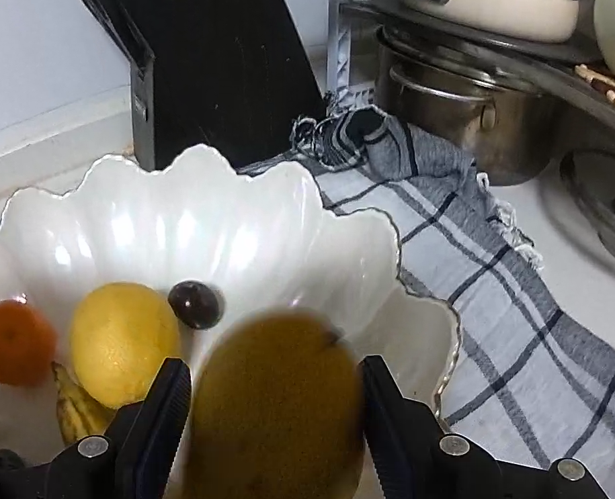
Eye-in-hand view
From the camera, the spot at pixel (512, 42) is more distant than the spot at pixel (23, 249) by 0.036 m.
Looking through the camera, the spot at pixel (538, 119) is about 0.306 m away.
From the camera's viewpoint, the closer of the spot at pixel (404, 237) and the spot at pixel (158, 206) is the spot at pixel (158, 206).
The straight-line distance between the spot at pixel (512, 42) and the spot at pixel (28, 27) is 0.403 m.
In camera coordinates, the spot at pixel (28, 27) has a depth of 0.269 m.
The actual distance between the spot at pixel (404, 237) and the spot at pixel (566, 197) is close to 0.197 m.
